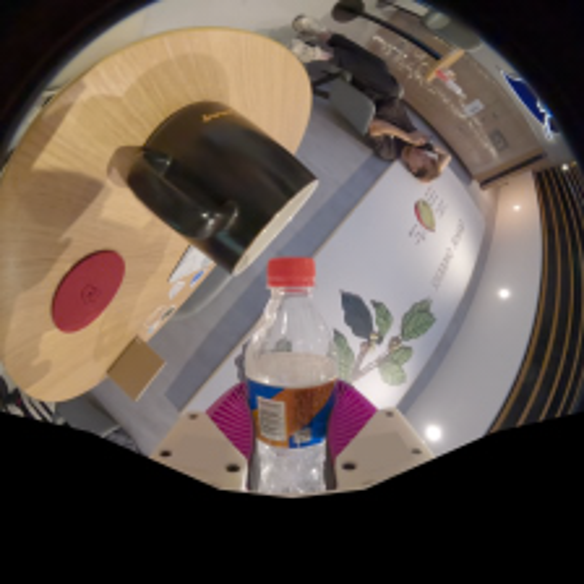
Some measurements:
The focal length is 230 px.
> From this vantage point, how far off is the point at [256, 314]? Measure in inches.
51.0
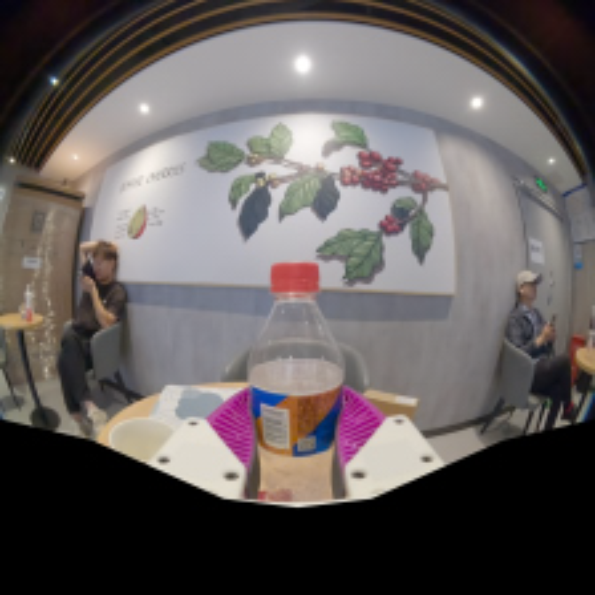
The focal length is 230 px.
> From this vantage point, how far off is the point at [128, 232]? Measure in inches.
56.1
